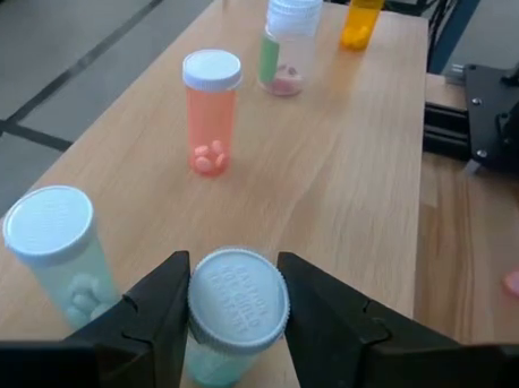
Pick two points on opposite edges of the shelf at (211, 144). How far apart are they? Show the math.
True span ≈ 19.3 cm
Endpoints: (85, 134), (419, 163)
Span in the image = √((419 - 85)² + (163 - 134)²) = 335 px
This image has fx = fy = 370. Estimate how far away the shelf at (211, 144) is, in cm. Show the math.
Distance = focal length × true span / span in the image = 370 × 19.3 / 335 = 21.3 cm
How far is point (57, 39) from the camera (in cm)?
237.3
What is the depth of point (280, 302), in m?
0.093
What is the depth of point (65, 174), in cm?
19.9
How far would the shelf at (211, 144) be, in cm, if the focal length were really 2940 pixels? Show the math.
Distance = focal length × true span / span in the image = 2940 × 19.3 / 335 = 169.4 cm
